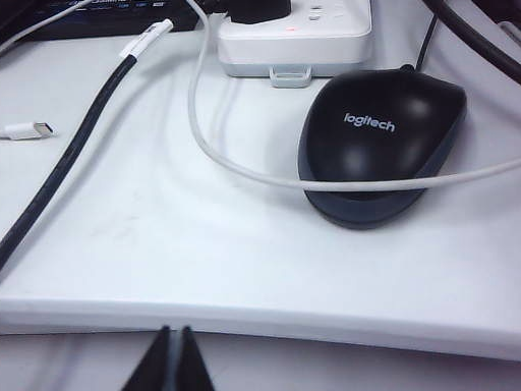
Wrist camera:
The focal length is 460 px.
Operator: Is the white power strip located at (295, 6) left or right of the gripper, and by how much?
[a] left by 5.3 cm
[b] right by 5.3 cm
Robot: [b] right by 5.3 cm
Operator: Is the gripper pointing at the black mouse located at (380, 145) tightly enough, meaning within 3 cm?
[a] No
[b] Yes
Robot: [a] No
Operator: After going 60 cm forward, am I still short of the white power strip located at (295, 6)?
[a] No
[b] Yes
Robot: [a] No
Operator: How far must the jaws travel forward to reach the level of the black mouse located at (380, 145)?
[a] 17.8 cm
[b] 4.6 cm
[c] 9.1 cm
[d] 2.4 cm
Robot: [c] 9.1 cm
